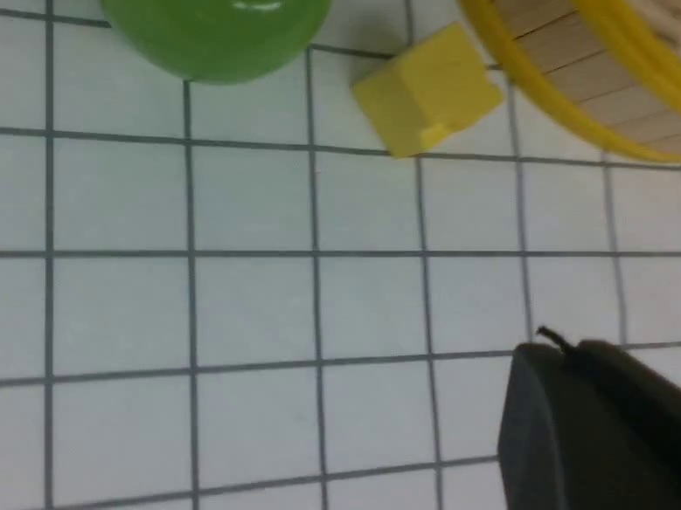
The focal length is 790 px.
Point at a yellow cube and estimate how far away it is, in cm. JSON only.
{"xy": [427, 96], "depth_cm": 28.3}
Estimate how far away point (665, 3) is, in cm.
33.5
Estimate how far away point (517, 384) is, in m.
0.11
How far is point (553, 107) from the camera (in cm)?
33.7
